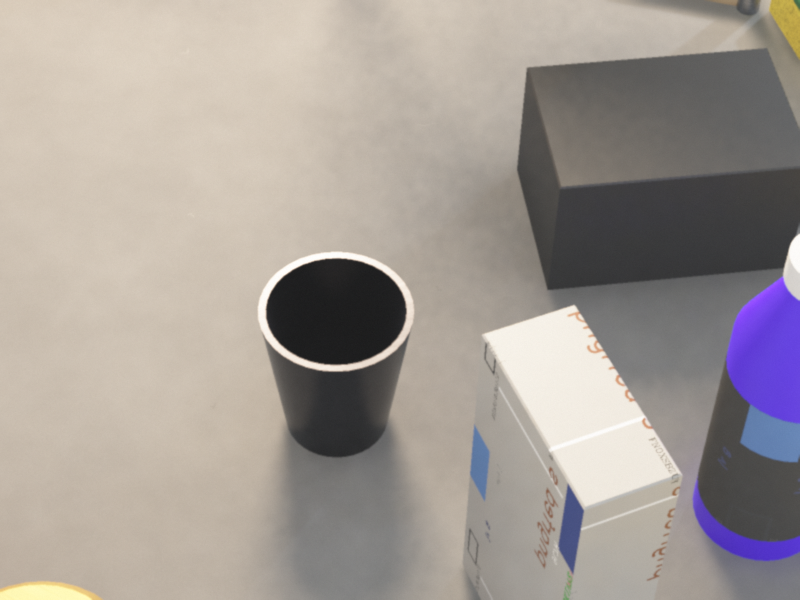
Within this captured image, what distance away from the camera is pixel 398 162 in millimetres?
970

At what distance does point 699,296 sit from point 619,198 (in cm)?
7.7

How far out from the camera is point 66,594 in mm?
669

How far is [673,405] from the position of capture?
870mm

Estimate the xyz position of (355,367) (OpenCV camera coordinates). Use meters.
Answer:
(-0.019, 0.028, 0.784)

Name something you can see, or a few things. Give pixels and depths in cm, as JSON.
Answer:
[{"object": "cup", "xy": [335, 331], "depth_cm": 85.3}]

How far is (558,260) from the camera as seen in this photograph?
898 mm

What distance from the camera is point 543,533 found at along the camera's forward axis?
692 millimetres

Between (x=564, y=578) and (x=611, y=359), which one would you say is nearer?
(x=564, y=578)

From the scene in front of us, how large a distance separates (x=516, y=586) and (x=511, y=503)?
44mm

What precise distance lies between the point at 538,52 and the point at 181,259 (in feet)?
0.791

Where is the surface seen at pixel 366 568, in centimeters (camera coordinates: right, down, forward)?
(-1.4, 11.6, 80.8)

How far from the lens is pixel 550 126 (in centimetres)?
88.5

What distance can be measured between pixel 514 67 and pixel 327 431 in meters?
0.283

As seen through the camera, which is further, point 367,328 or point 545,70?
point 545,70

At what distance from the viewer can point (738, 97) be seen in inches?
35.48

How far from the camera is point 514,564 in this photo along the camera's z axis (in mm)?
737

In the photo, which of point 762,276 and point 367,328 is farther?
point 762,276
